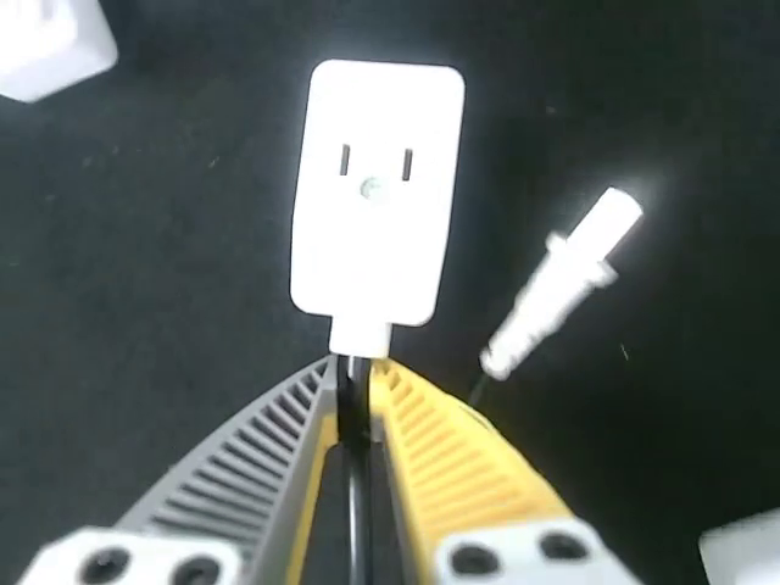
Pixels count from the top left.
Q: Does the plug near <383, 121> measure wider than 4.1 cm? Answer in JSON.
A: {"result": false}
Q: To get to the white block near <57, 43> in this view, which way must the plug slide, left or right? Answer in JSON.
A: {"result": "left"}
